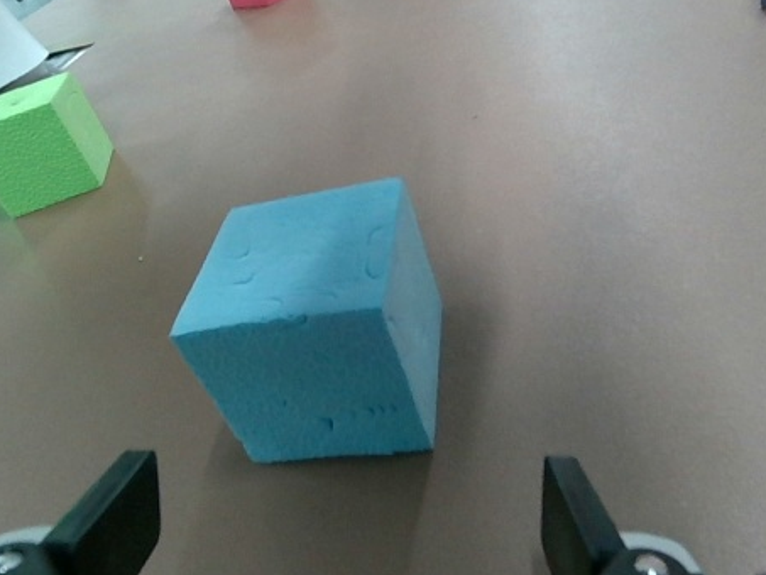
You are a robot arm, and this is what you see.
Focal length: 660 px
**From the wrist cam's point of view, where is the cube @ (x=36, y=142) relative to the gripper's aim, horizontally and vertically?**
I'd say 20.5 cm to the left and 8.6 cm up.

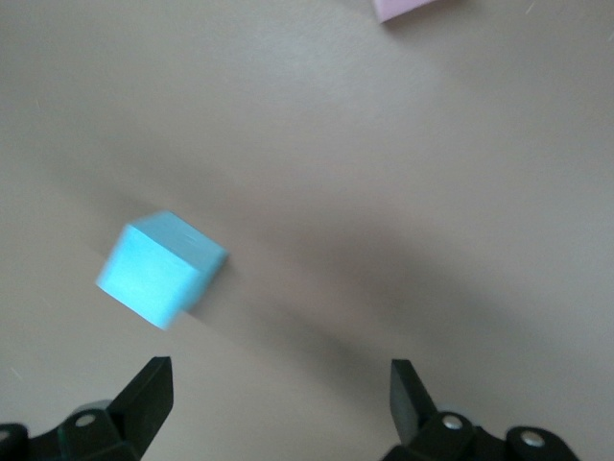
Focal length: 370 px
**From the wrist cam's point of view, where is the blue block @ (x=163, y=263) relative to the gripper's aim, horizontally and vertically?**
I'd say 9.6 cm to the left and 2.4 cm up.

